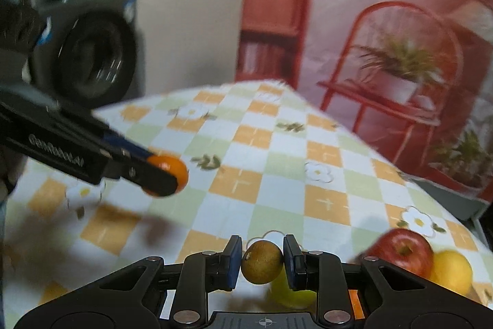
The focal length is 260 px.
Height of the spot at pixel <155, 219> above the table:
0.0 centimetres
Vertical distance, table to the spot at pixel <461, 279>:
5.7 centimetres
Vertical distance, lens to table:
20.0 centimetres
